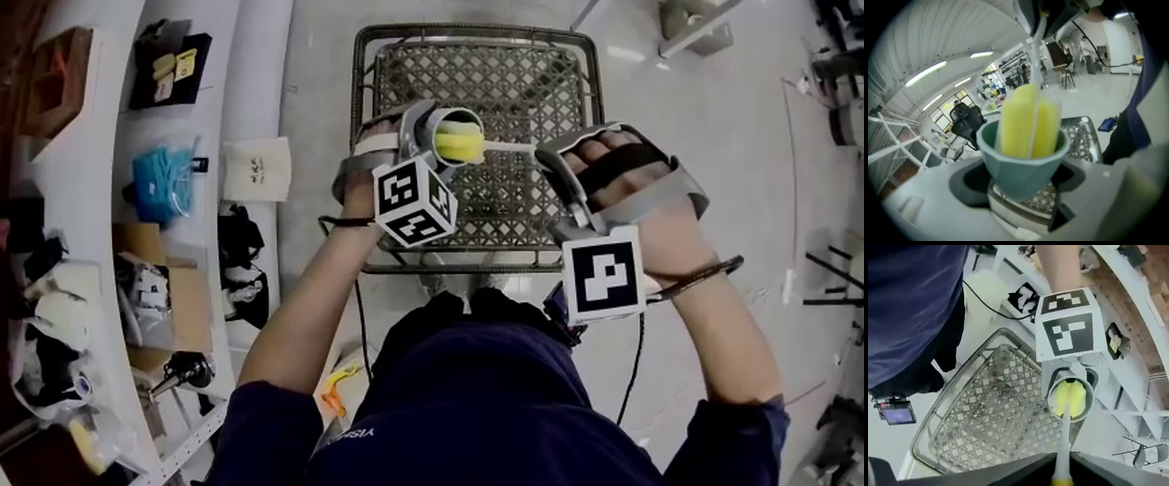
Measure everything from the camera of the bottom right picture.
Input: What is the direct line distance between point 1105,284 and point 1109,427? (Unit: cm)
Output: It comes to 185.3 cm.
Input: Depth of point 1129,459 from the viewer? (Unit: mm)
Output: I'd say 1369 mm.
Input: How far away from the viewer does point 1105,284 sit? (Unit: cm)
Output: That's 99.2 cm.
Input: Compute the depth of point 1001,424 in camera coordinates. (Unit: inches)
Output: Depth: 19.7 in.
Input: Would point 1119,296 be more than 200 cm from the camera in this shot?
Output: no
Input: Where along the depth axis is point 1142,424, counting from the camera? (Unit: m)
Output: 1.379 m, roughly.
